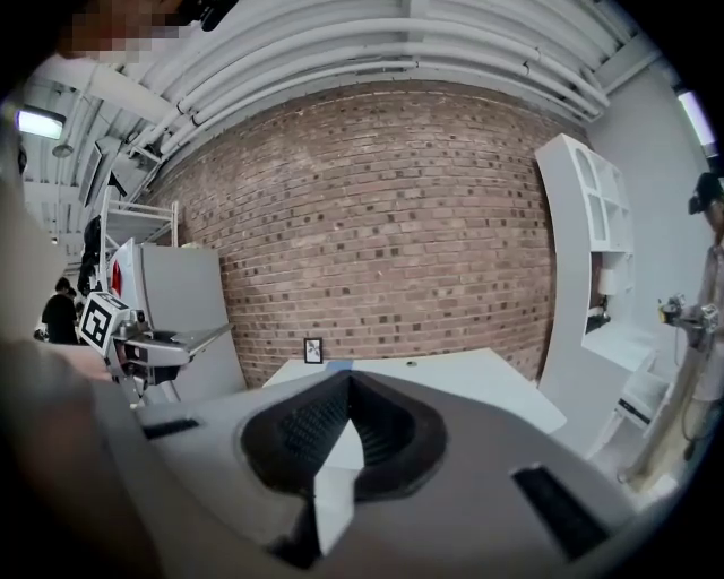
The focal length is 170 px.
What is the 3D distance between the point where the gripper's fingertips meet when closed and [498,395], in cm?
74.6

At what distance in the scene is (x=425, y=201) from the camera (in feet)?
2.59

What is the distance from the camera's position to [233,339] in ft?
3.44

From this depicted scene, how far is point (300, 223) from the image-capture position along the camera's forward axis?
34.69 inches

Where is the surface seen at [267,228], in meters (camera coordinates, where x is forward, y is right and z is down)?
(0.908, -0.515, -0.348)

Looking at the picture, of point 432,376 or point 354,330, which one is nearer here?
point 432,376

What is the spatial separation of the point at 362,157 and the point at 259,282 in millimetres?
926

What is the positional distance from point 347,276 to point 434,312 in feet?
1.65

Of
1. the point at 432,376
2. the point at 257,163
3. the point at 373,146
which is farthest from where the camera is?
the point at 257,163

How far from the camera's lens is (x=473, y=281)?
813 millimetres

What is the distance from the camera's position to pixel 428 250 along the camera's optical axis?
0.82m

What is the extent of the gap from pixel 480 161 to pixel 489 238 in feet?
1.50

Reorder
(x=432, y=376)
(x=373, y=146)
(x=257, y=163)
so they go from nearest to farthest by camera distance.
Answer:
(x=432, y=376)
(x=373, y=146)
(x=257, y=163)

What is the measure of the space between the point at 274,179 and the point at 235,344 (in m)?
1.13

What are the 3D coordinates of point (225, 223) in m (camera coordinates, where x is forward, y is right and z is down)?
(0.937, -0.863, -0.433)

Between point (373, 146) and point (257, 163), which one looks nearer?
point (373, 146)

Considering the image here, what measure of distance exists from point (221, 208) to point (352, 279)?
1.03 metres

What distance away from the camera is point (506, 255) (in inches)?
30.24

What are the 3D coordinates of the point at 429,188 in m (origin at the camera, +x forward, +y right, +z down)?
(0.778, 0.383, -0.522)

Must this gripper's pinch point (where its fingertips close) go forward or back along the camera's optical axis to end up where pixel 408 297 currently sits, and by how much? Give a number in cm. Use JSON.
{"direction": "forward", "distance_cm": 76.1}

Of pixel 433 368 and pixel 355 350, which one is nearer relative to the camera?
pixel 433 368

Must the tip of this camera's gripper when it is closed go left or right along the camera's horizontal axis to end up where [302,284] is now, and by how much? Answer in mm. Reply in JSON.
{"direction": "left", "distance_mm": 288}

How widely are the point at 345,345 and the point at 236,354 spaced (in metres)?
0.76

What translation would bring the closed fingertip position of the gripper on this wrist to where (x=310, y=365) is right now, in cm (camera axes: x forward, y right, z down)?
(79.5, -24.8, 38.5)

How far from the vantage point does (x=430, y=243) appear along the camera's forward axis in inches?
32.19

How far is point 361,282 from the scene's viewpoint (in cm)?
88.7

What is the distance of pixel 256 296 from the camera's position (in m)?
0.97
